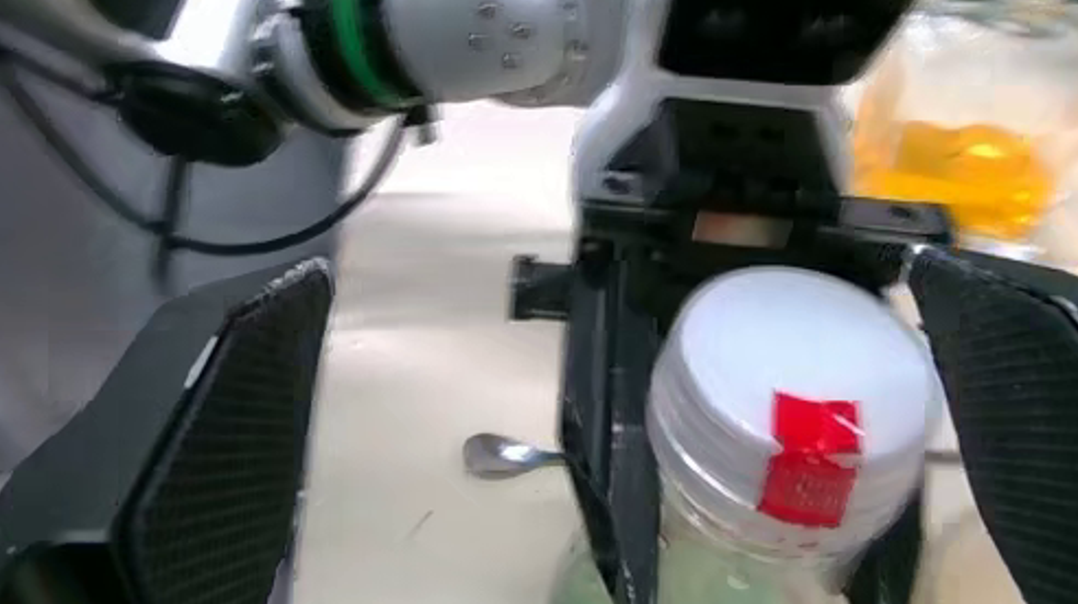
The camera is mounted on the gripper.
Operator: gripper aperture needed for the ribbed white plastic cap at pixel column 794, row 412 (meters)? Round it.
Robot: 0.03 m
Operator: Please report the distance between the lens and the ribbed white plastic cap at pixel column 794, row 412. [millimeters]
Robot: 99 mm
